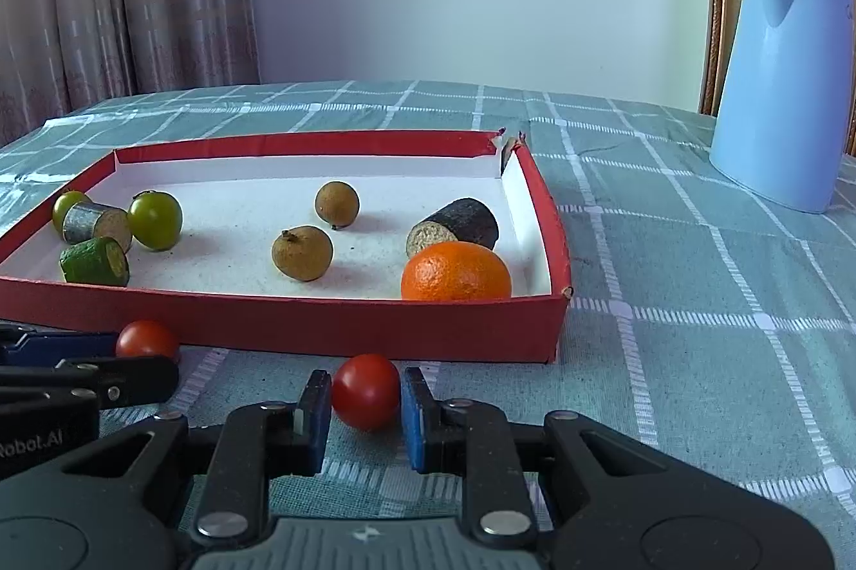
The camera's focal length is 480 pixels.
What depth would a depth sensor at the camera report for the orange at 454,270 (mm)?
185 mm

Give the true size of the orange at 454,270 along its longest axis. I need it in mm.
42 mm

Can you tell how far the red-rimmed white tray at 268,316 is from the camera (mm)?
183 mm

